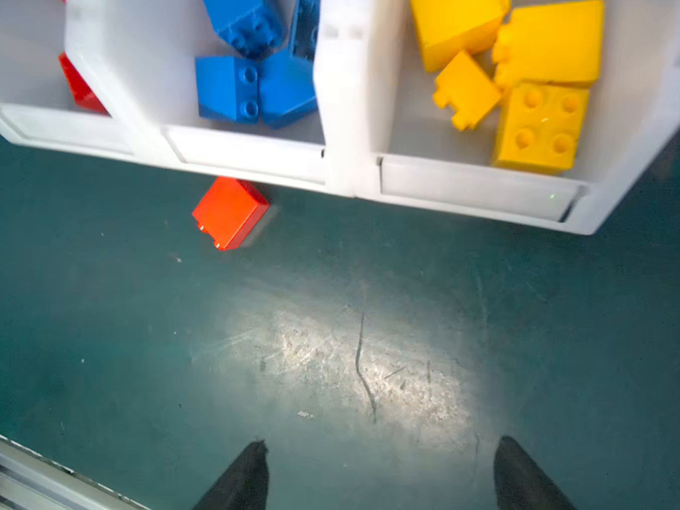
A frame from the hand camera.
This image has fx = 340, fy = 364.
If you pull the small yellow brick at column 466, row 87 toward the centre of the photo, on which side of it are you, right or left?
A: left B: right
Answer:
A
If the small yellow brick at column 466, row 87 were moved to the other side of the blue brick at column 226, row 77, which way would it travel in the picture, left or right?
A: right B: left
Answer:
B
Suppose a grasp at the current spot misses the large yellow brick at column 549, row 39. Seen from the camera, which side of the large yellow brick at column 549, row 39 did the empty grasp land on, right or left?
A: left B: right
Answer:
A
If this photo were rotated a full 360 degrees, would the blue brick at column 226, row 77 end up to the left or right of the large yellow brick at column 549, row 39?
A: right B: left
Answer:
B
